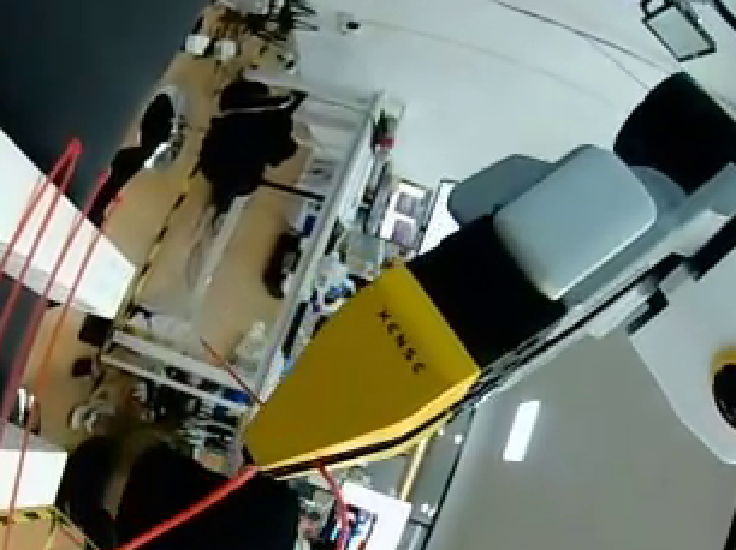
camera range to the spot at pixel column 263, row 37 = 2.4 m
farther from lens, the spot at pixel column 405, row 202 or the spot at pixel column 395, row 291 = the spot at pixel column 405, row 202
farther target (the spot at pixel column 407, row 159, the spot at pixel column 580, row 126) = the spot at pixel column 407, row 159
